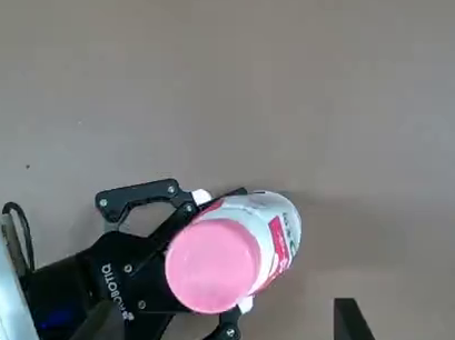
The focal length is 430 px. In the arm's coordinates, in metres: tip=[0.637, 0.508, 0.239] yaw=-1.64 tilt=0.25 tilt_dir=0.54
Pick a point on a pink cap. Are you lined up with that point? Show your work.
Pink cap: at (213, 261)
Going straight down, the gripper lands at: (245, 290)
Gap right in the picture ≈ -0.013 m
Gap up in the picture ≈ 0.013 m
Picture right, in the arm's axes = (cos(yaw), sin(yaw)) = (cos(-1.64), sin(-1.64)) = (-0.069, -0.998)
Picture up, in the arm's axes = (-sin(yaw), cos(yaw)) = (0.998, -0.069)
Move = gap right × picture right + gap up × picture up = -0.013 × (-0.069, -0.998) + 0.013 × (0.998, -0.069) = (0.014, 0.012) m
New position = tip + move = (0.637, 0.508) + (0.014, 0.012) = (0.651, 0.520) m
Length of the move = √(0.014² + 0.012²) = 0.018 m
Lined up (within 0.02 m)? 0.018 < 0.02, so yes
